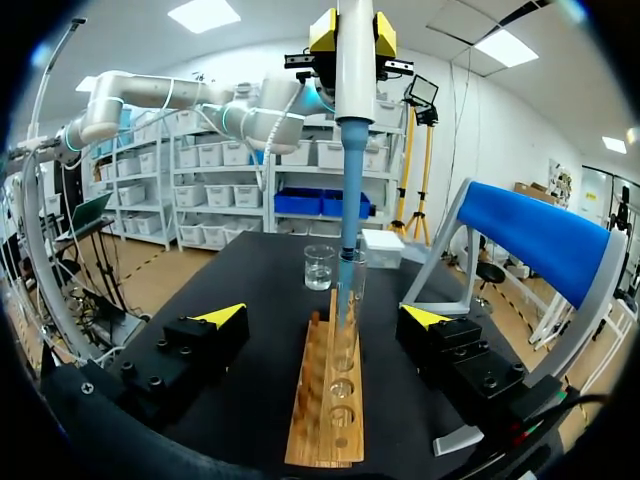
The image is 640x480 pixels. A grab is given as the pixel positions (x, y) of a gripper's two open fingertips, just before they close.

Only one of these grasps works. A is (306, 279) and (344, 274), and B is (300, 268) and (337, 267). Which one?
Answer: B

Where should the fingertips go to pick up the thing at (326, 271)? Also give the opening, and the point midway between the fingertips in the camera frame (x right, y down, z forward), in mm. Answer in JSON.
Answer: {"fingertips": [[299, 268], [338, 269]], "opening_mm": 81, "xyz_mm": [-11, 72, 437]}

